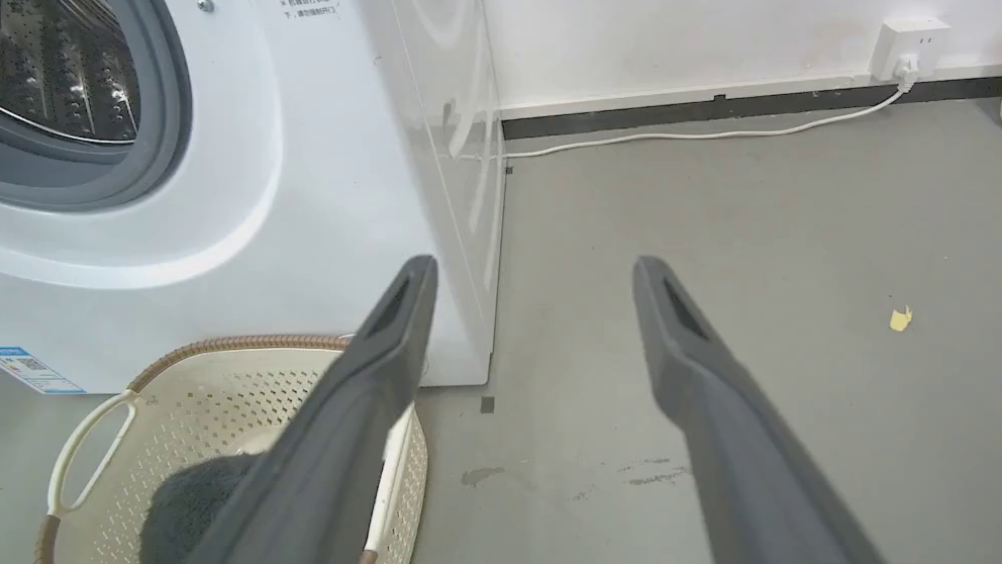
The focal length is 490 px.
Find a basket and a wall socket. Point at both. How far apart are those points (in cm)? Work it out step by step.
Basket: pixel (215, 396), depth ~ 53.2 cm
Wall socket: pixel (911, 35), depth ~ 76.1 cm
Difference in the image plane ~ 107.3 cm
Depth difference = 76.1 - 53.2 = 22.9 cm
Straight-line distance = sqrt(difference in the image plane**2 + depth difference**2) = sqrt(107.3**2 + 22.9**2) = 109.7 cm
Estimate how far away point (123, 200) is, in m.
0.406
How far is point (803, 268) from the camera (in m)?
0.659
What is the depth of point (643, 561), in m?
0.448
